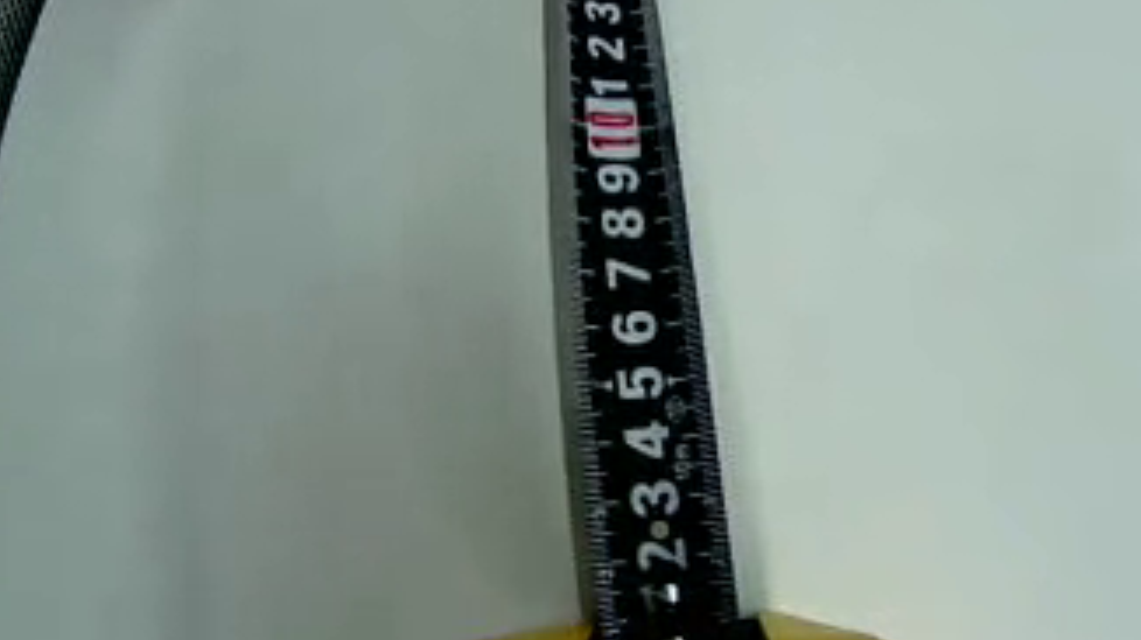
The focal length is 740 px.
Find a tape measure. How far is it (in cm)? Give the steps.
Pixel: (638, 386)
Endpoints: (562, 218), (684, 203)
Span in the image = sqrt((684 - 562)^2 + (218 - 203)^2) = 123 px
Actual span ≈ 2.2 cm
Distance from the camera = focal length * actual span / span in the image = 740 * 2.2 / 123 = 13.2 cm
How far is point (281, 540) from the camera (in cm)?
13.1
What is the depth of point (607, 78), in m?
0.144
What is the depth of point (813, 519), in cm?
13.1
